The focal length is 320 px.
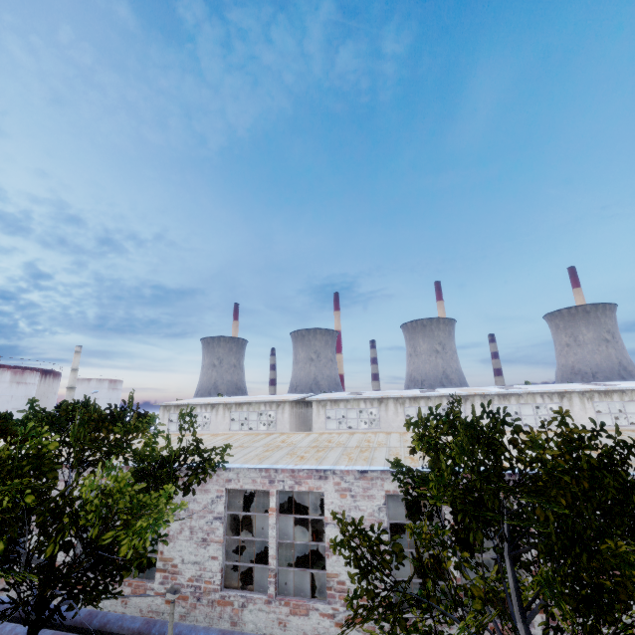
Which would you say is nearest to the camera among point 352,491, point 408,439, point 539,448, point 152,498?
point 539,448

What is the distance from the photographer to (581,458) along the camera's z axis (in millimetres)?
4499

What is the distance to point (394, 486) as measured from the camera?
1023 centimetres

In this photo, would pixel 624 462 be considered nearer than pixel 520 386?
Yes

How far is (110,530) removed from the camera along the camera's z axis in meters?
5.61

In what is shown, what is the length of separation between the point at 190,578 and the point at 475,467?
1147 centimetres

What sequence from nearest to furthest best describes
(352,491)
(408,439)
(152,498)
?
(152,498) → (352,491) → (408,439)

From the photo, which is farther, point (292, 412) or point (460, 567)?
point (292, 412)

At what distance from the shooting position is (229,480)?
11.6 m

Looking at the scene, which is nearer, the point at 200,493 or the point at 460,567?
the point at 460,567

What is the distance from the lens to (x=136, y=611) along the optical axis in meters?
11.2

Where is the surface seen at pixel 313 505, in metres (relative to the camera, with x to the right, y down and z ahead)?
(-0.31, 12.91, 21.67)

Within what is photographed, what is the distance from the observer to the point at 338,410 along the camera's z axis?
4668cm

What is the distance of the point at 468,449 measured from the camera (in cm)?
489

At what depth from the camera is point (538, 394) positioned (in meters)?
29.0

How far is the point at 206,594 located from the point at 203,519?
226 centimetres

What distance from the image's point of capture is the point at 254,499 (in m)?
21.9

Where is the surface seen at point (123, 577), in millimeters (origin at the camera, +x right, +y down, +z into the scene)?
(-4373, 5912, 7161)

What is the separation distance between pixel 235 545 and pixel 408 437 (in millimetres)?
8971

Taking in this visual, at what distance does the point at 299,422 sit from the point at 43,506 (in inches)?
1291

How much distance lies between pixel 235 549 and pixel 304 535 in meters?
5.54

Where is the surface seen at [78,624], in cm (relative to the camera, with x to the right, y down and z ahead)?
(-700, 902, 926)

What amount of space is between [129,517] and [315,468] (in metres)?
5.69
